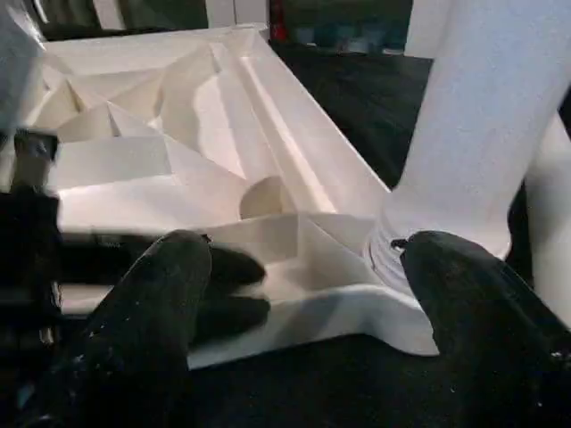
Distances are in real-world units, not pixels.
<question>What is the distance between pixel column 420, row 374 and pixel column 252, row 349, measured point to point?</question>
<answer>6.8 cm</answer>
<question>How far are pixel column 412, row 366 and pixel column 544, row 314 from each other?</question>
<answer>9.1 cm</answer>
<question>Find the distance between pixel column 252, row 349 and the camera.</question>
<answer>14.6 cm</answer>
